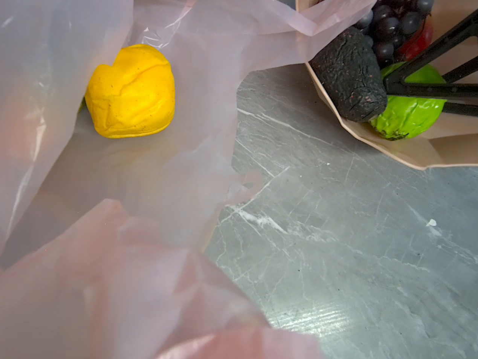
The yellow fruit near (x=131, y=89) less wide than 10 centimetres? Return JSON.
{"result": true}

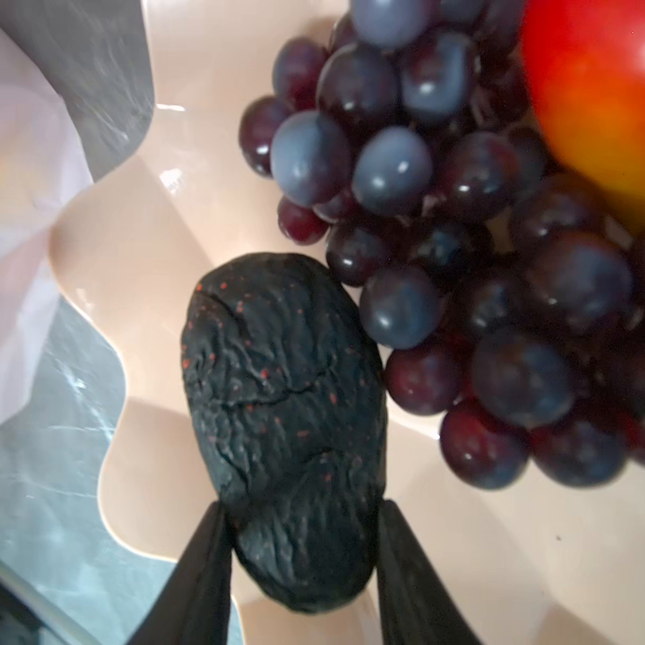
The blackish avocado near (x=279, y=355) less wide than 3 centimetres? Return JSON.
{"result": false}

